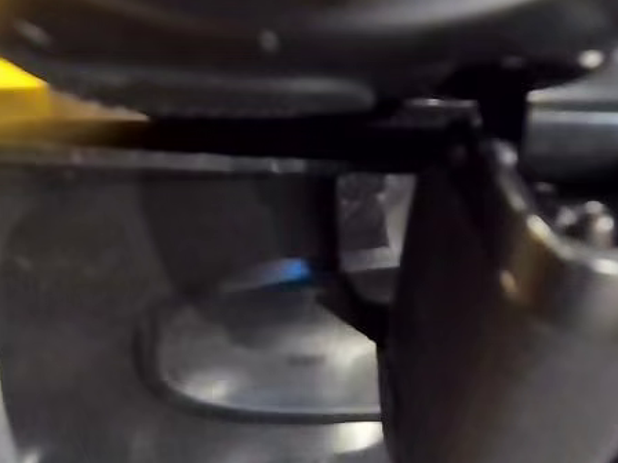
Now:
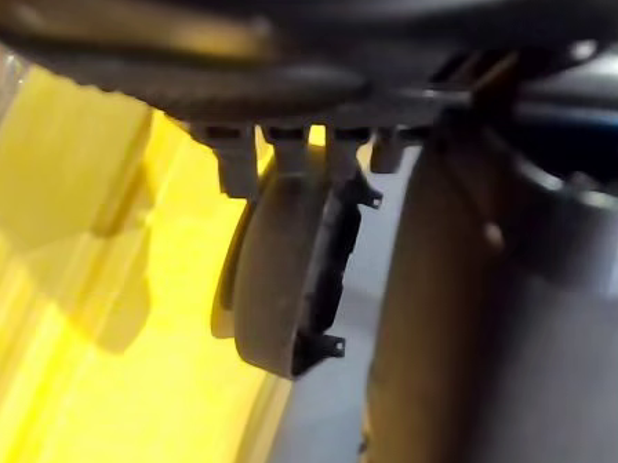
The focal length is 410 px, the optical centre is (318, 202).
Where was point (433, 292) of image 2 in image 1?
on the gripper
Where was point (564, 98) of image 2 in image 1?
moved
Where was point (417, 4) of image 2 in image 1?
moved
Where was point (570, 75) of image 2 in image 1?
moved
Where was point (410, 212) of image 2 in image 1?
on the gripper
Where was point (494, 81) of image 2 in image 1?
on the gripper
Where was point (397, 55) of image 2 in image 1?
on the gripper
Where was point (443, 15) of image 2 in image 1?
on the gripper
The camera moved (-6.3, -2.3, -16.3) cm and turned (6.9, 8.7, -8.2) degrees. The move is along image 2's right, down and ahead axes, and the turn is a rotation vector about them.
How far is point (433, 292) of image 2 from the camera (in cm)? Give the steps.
Match in image 1: it moves with the camera, so can't triangulate
Depth by eye: about 6.0 cm
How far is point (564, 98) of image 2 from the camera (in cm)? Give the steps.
Match in image 1: it moved, so can't triangulate
Depth by eye: about 5.6 cm
